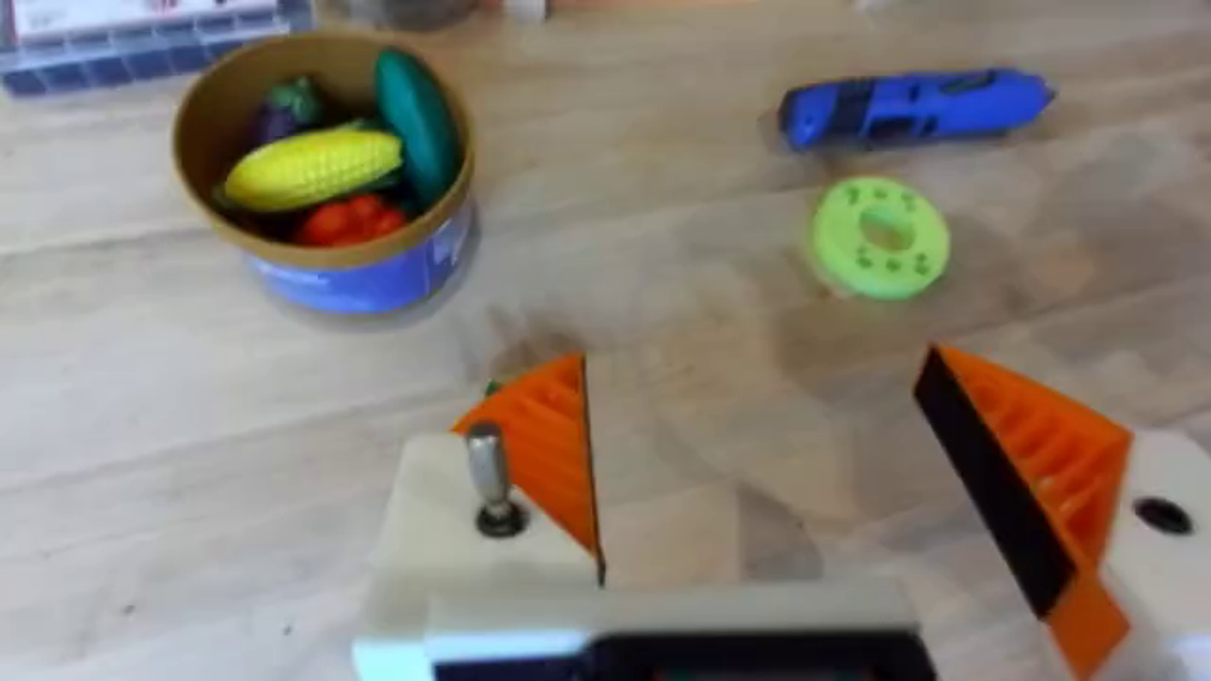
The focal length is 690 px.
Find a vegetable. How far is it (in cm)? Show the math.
Pixel: (313, 167)
Edge pixels: (226, 194), (400, 140)
Span in the image = √((400 − 226)² + (194 − 140)²) = 182 px
True span ≈ 9.0 cm
Depth = focal length × true span ÷ span in the image = 690 × 9.0 ÷ 182 = 34.1 cm
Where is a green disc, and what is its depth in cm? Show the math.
Pixel: (877, 243)
Edge pixels: (819, 208), (943, 270)
Span in the image = √((943 − 819)² + (270 − 208)²) = 139 px
True span ≈ 8.9 cm
Depth = focal length × true span ÷ span in the image = 690 × 8.9 ÷ 139 = 44.2 cm
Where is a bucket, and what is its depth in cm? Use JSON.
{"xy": [381, 275], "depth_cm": 34.6}
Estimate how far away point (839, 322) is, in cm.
44.4
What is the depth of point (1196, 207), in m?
0.54
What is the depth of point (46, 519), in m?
0.33
